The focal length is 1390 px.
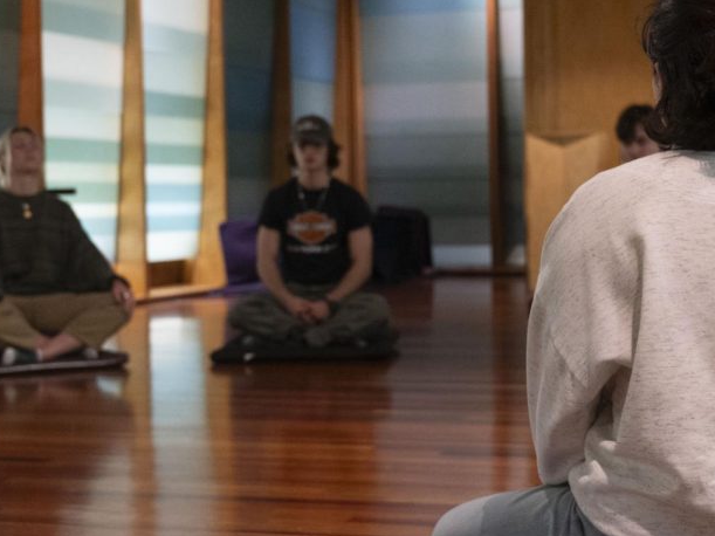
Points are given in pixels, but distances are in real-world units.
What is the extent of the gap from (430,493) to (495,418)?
104 cm

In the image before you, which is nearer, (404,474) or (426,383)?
(404,474)

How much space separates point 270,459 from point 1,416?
1230 millimetres

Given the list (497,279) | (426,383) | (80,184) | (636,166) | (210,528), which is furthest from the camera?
(497,279)

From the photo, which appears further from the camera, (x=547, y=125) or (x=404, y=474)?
(x=547, y=125)

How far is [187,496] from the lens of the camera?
332 cm

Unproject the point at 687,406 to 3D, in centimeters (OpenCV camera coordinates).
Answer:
(42, 18, 176)

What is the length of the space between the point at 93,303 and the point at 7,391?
2.63 feet

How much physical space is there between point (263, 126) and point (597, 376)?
28.9ft

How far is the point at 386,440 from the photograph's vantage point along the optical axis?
3.97 metres

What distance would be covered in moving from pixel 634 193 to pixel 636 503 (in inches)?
16.2

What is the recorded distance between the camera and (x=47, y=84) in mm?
8057

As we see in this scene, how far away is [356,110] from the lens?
11.4 m

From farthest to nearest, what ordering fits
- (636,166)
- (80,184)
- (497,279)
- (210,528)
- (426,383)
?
(497,279)
(80,184)
(426,383)
(210,528)
(636,166)

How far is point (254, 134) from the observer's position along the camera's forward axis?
10327 mm

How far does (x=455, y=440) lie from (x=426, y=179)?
7426 millimetres

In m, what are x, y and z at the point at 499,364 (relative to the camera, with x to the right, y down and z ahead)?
(0.57, 0.39, 5.60)

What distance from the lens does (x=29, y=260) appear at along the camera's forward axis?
5833 millimetres

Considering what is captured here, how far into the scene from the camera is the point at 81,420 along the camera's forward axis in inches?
175

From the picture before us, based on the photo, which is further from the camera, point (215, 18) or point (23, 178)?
point (215, 18)

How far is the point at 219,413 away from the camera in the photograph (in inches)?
178

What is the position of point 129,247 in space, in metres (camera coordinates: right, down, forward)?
(-1.42, -0.13, 8.82)

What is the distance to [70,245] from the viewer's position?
19.5 feet
